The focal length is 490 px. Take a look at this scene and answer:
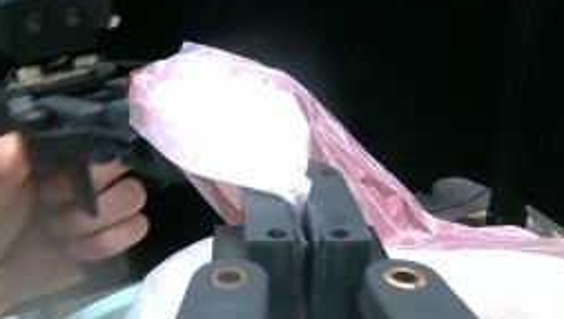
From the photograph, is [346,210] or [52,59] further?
[52,59]

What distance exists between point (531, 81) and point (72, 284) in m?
1.48

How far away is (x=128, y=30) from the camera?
111.3 cm

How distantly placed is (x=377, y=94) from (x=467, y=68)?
310 mm

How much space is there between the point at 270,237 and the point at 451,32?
1.55m

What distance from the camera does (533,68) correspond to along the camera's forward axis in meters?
1.43

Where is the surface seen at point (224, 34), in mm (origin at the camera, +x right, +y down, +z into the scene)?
(-148, -314, 1218)

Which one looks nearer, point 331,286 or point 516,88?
point 331,286

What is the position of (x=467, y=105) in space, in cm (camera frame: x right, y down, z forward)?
(59.7, -17.3, 162.6)

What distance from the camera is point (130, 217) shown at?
0.750 ft

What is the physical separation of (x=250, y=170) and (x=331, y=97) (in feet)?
4.41

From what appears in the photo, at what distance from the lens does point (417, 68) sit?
1.51 metres

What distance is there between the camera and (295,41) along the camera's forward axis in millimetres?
1311

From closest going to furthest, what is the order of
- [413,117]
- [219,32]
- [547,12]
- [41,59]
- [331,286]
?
[331,286] → [41,59] → [219,32] → [547,12] → [413,117]

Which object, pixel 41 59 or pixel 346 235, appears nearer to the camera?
pixel 346 235

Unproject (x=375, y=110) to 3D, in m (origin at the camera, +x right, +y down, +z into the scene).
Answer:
(0.283, -0.150, 1.514)

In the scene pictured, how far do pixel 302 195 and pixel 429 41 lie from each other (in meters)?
1.50

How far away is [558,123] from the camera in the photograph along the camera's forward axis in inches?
55.64

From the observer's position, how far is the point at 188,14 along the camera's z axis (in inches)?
45.70

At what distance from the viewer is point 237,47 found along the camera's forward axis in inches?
49.08

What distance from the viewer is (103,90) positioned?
212mm

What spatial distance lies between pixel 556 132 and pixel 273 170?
1.53 metres

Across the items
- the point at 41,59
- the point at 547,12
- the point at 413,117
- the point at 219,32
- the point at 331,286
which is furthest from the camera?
the point at 413,117
